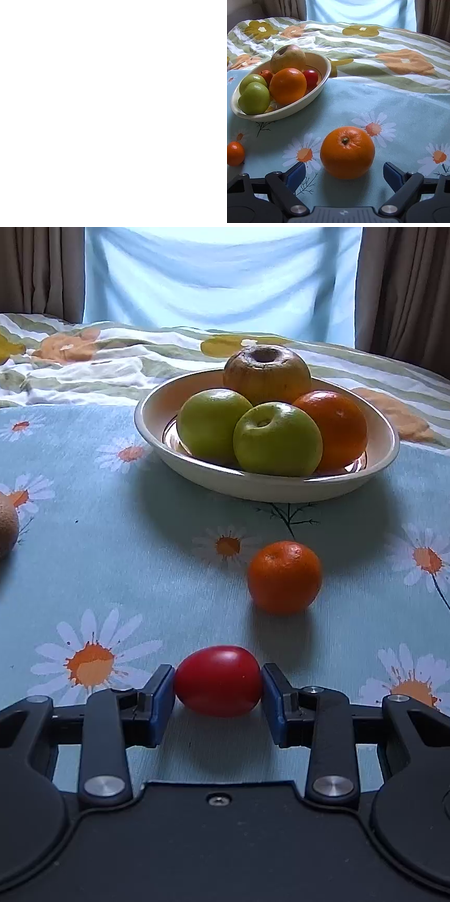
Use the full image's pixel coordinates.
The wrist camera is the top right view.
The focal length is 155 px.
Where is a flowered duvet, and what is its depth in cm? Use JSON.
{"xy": [382, 46], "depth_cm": 74.8}
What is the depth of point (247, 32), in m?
0.92
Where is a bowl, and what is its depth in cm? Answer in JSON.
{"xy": [320, 69], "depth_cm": 27.6}
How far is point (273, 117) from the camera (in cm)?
19.9
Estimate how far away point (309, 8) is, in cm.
125.9
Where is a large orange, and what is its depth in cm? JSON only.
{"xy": [347, 152], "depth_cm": 14.0}
